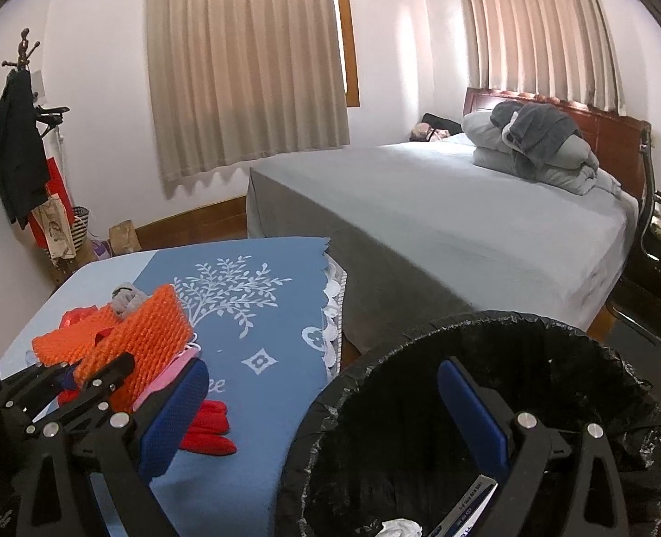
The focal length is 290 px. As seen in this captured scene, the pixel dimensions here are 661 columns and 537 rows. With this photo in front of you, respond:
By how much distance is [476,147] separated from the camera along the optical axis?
4.520 feet

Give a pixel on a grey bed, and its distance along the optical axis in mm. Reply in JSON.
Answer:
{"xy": [462, 212], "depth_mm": 656}

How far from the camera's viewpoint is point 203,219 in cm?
204.3

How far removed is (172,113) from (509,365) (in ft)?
7.216

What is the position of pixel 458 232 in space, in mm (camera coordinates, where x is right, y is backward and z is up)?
(267, -551, 79)

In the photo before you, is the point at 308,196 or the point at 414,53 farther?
the point at 414,53

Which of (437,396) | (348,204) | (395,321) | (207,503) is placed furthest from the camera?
(348,204)

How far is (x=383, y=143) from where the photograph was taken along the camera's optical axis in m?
2.531

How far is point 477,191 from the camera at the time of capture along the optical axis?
83.6 centimetres

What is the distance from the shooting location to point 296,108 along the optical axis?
193.9cm

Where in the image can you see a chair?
(656, 267)

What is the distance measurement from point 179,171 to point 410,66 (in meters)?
2.382

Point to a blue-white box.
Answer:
(464,527)

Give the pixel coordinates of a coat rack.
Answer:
[24,59]

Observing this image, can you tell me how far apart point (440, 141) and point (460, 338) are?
2.272 m

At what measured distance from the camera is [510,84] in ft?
5.383

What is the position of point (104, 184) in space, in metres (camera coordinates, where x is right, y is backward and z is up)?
(-1.662, -1.541, 0.654)

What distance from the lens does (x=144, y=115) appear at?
148.4 centimetres

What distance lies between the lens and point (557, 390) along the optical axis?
20.7cm

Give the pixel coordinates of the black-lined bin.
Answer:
(601,365)

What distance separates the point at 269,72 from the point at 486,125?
154.5cm

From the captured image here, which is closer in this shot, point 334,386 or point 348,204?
point 334,386
